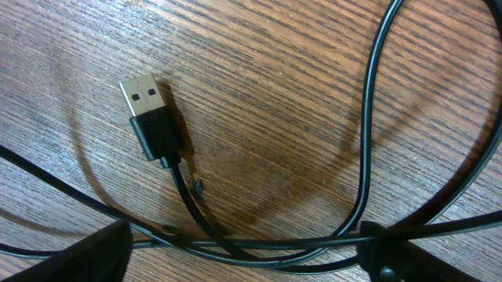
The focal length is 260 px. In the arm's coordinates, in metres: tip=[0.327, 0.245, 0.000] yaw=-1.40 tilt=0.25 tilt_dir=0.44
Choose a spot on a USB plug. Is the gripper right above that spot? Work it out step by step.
USB plug: at (152, 120)
Spot straight below the gripper: (249, 219)
Error right in the picture ≈ -0.034 m
Error up in the picture ≈ 0.041 m
Picture right, in the arm's axes = (cos(yaw), sin(yaw)) = (cos(-1.40), sin(-1.40)) = (0.170, -0.985)
Picture up, in the arm's axes = (-sin(yaw), cos(yaw)) = (0.985, 0.170)
Move = error right × picture right + error up × picture up = -0.034 × (0.170, -0.985) + 0.041 × (0.985, 0.170) = (0.035, 0.040) m
New position = tip + move = (0.327, 0.245) + (0.035, 0.040) = (0.362, 0.285) m
Distance to move = √(0.035² + 0.040²) = 0.053 m
Lined up (within 0.02 m)? 0.053 ≥ 0.02, so no
